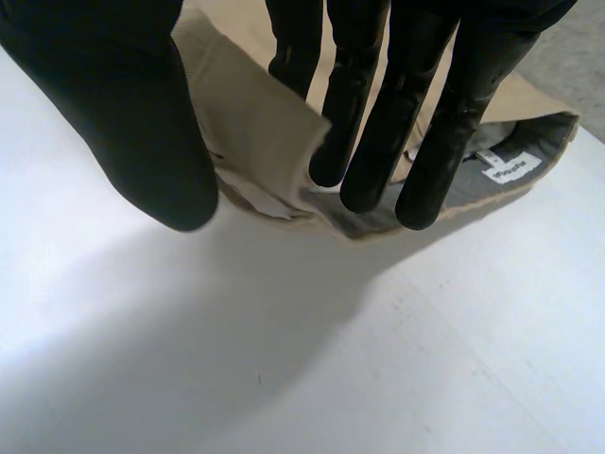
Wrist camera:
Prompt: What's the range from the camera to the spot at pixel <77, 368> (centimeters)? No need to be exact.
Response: 14 centimeters

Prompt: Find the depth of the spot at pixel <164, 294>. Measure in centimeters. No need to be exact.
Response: 16 centimeters

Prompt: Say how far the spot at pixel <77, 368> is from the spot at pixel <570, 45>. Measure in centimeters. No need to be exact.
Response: 70 centimeters

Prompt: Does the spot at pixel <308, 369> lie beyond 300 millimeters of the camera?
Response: no

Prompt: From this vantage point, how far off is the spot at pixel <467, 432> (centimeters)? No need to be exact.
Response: 18 centimeters

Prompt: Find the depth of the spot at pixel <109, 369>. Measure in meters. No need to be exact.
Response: 0.14 meters

